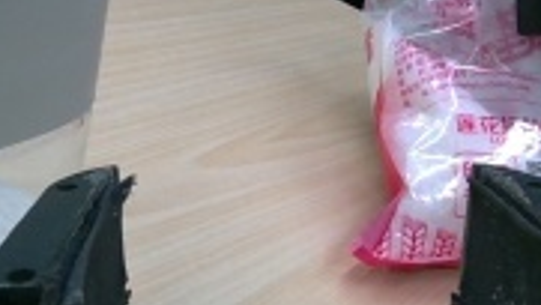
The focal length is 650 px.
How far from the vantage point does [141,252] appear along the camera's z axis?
0.214m

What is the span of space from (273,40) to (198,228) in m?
0.206

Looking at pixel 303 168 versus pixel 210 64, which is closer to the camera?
pixel 303 168

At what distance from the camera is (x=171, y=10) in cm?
40.7

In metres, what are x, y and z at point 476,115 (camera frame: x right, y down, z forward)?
(0.080, -0.015, 0.258)

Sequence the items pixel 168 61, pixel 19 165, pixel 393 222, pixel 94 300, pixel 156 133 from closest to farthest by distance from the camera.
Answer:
1. pixel 94 300
2. pixel 19 165
3. pixel 393 222
4. pixel 156 133
5. pixel 168 61

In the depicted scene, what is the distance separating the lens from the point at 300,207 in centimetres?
26.3

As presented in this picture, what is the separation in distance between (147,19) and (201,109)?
103 millimetres

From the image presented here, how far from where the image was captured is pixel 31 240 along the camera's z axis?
7.6 cm

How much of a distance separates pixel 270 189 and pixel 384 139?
0.165 feet

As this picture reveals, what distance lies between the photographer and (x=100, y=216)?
0.087 meters

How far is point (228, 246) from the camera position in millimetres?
230

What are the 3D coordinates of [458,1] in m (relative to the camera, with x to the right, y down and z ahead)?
(0.081, -0.065, 0.284)

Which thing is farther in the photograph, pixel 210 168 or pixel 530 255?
pixel 210 168

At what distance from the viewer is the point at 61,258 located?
0.073 meters

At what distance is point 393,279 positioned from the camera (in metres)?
0.240

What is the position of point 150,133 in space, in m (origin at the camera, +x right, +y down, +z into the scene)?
(-0.052, -0.008, 0.279)

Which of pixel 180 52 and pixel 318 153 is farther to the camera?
pixel 180 52

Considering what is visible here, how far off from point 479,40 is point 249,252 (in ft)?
0.444

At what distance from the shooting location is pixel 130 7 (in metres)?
0.395

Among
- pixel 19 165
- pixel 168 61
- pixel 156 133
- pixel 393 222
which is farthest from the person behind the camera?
pixel 168 61

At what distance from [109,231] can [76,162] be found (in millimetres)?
68

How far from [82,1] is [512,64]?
0.661 ft
